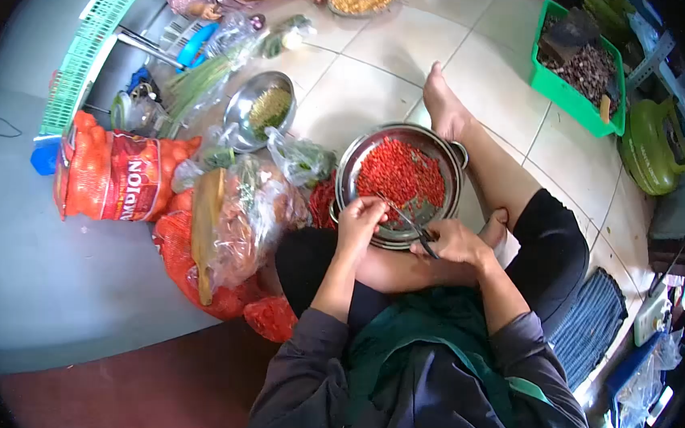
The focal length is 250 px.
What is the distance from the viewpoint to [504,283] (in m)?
0.31

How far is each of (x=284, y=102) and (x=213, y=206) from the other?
363 mm

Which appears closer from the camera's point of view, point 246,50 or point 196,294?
point 196,294

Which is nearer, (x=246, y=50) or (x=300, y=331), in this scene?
(x=300, y=331)

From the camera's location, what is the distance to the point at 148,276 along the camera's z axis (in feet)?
1.67

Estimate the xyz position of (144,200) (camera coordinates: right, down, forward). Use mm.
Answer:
(-593, -49, 563)

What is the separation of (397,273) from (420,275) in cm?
5.0

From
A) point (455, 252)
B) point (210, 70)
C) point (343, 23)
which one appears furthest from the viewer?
point (210, 70)

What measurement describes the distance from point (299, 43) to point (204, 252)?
2.340ft

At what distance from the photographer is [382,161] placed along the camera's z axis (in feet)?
1.84

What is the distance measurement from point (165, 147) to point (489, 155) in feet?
2.87

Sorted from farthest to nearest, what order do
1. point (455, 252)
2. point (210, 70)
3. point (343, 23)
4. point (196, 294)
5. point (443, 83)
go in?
point (210, 70) > point (343, 23) > point (196, 294) > point (443, 83) > point (455, 252)

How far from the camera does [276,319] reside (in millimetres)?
583

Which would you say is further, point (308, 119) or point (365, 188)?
point (308, 119)

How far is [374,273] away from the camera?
0.46 m

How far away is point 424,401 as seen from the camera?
0.18 meters

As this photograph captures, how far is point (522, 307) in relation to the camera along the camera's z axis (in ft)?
0.95

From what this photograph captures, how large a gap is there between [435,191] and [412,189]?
54 millimetres

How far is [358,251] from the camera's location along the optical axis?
412 millimetres

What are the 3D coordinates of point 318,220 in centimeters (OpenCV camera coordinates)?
(-5.9, 1.7, 60.4)

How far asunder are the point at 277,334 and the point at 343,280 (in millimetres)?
316

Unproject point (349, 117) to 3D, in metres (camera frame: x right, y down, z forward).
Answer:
(0.019, -0.252, 0.609)

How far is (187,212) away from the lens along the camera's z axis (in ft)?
1.93
